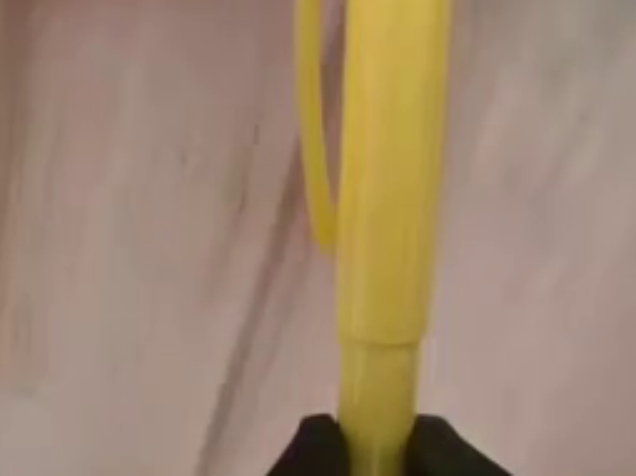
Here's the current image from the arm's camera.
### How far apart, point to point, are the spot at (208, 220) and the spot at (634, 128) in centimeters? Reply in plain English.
About 11.7 cm, straight-line.

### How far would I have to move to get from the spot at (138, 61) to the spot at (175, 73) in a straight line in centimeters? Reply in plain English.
Best guess: 1.0 cm.

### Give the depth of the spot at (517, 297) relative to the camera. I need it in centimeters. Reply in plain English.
22.8 cm from the camera.

